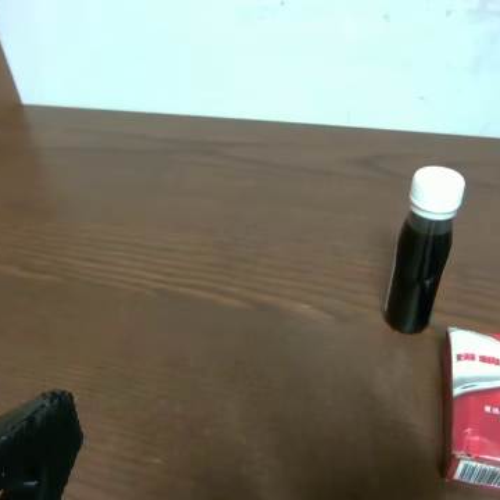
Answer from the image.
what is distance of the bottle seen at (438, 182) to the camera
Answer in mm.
253 millimeters
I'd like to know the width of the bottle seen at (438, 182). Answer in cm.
3.1 centimeters
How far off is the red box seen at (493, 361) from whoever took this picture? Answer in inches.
10.1 inches
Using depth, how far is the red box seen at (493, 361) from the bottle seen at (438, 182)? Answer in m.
0.107 meters
